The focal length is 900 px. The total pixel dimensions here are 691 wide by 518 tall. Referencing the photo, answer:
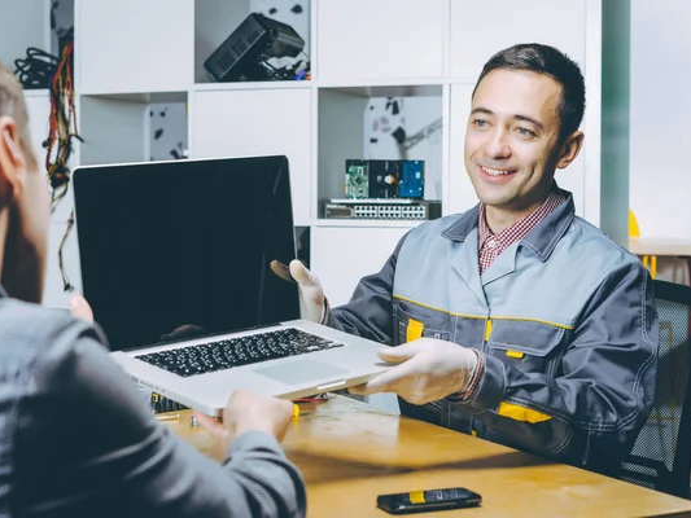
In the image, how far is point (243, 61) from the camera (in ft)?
8.87

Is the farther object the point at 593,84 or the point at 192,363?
the point at 593,84

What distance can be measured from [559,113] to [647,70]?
1734mm

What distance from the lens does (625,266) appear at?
5.08 feet

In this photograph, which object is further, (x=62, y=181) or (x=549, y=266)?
(x=62, y=181)

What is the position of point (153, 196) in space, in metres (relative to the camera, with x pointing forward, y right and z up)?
(1.37, -0.29, 0.10)

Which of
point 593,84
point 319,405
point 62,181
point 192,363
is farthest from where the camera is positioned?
point 62,181

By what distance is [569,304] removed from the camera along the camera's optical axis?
1.56 m

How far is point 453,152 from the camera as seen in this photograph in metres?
2.51

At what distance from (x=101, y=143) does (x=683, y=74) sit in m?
2.04

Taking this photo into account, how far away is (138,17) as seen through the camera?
9.05 ft

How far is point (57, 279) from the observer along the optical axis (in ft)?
9.12

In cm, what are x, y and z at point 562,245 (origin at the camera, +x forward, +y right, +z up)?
(165, 39, 2)

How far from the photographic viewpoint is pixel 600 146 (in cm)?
244

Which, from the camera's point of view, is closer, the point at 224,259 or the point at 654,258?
the point at 224,259

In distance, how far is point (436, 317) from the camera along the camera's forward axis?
1.72m

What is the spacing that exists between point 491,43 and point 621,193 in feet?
2.31

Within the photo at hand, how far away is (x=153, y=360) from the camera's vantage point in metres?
1.33

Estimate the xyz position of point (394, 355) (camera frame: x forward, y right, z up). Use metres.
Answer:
(1.27, 0.07, -0.14)

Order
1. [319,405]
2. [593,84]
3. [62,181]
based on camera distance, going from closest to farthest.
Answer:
1. [319,405]
2. [593,84]
3. [62,181]

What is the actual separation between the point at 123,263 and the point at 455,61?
4.67 ft

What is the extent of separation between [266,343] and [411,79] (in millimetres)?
1345

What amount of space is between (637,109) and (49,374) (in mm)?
3003
